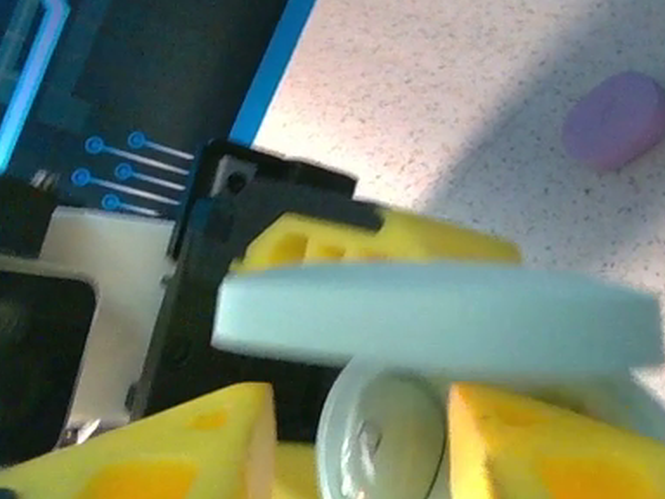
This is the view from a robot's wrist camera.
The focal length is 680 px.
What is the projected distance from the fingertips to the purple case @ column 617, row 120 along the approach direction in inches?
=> Something like 10.5 inches.
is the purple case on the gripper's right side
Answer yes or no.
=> yes
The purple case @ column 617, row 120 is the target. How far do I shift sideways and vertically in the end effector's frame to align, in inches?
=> Go 5.5 inches right and 2.6 inches down.
